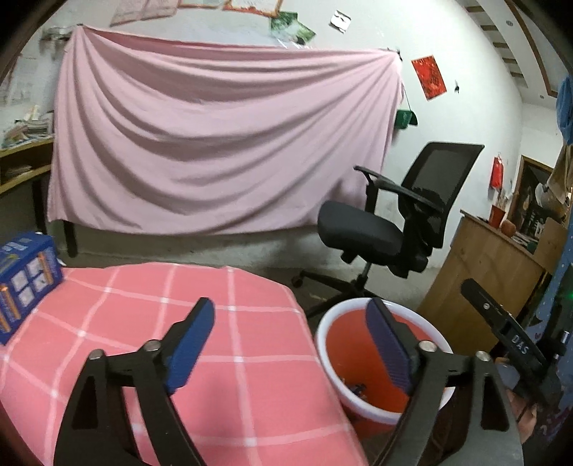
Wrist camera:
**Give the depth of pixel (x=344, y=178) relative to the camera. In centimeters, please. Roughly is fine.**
Around 112 centimeters.

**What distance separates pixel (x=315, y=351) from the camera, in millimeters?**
The depth is 272 millimeters.

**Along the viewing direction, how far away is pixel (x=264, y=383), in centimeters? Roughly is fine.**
Roughly 20 centimeters from the viewpoint.

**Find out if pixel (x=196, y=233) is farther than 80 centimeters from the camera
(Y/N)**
Y

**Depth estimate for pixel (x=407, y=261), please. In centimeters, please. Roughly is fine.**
61 centimeters.

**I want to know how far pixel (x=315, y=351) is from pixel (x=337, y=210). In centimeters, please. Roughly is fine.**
Approximately 72 centimeters.

